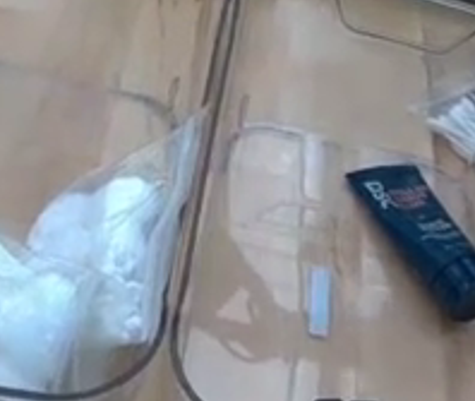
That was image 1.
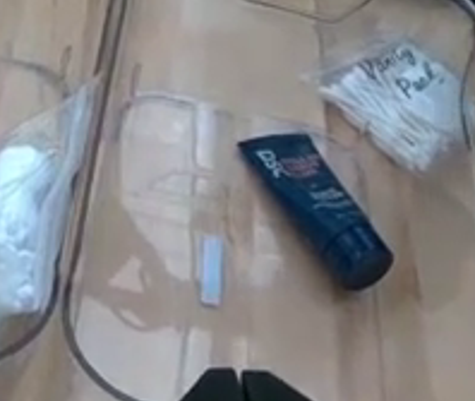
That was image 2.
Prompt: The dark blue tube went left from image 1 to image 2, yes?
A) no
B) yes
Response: B

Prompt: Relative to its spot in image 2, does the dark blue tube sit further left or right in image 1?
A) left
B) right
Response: B

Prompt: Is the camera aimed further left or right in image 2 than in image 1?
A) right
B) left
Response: A

